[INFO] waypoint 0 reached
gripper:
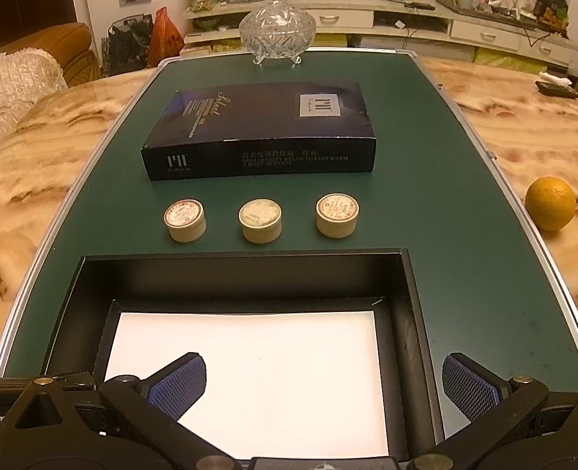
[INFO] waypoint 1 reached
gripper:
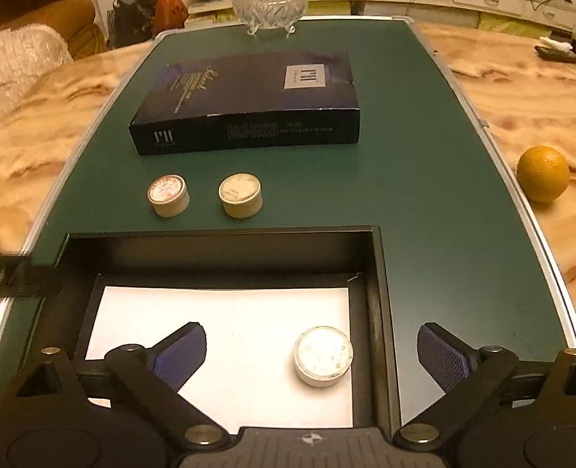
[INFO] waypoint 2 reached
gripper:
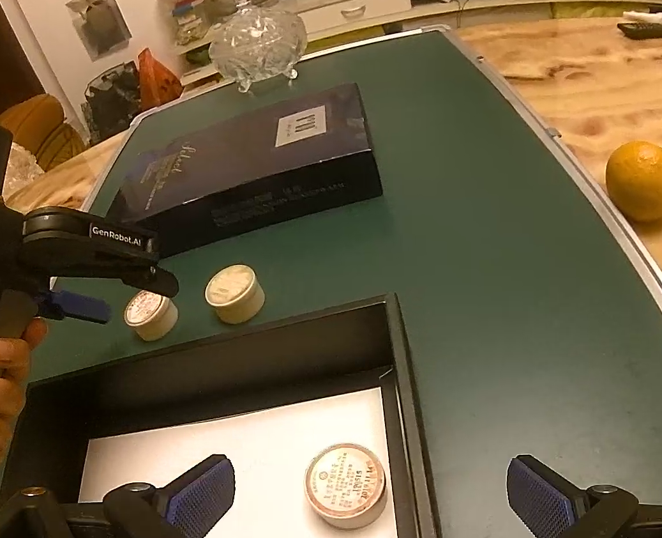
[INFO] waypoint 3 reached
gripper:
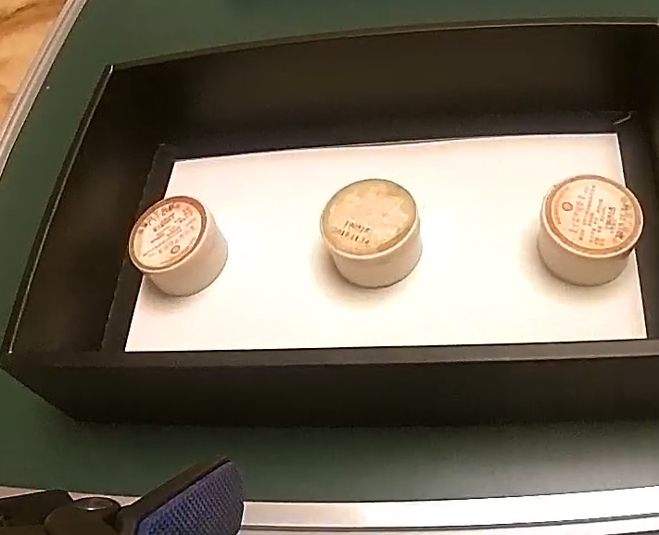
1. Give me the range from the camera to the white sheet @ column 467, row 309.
Approximately 10.7 inches.
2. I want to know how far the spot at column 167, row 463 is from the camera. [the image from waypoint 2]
Approximately 10.8 inches.
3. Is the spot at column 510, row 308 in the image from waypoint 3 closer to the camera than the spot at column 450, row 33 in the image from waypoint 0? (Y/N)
Y.
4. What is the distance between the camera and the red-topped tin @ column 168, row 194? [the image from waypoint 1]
Approximately 13.9 inches.
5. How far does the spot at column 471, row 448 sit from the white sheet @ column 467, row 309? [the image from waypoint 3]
Approximately 2.3 inches.
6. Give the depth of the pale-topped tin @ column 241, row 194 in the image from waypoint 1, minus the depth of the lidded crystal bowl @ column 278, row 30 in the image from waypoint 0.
-11.1 inches.
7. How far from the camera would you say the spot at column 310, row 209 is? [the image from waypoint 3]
Approximately 12.5 inches.
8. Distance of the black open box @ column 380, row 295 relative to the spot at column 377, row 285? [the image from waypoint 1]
Approximately 0.4 inches.
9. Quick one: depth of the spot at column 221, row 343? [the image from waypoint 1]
Approximately 10.8 inches.
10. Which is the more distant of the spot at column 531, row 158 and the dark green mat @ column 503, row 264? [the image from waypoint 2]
The spot at column 531, row 158.
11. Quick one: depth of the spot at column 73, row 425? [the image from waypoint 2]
Approximately 12.2 inches.
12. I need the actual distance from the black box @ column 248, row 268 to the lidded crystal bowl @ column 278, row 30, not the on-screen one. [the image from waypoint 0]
Approximately 21.0 inches.
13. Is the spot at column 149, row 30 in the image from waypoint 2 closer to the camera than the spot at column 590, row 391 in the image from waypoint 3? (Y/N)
N.
